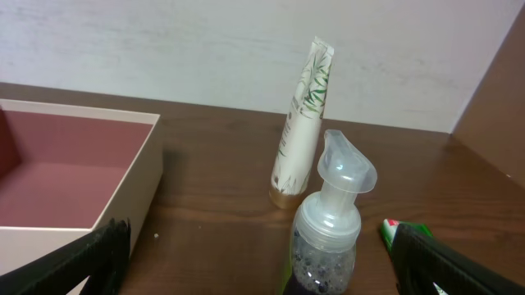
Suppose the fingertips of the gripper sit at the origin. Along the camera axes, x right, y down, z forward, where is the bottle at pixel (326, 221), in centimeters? (4.2, 1.2, 7.1)
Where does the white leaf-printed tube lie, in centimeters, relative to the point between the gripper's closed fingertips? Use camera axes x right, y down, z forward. (4.0, -1.9, 21.9)
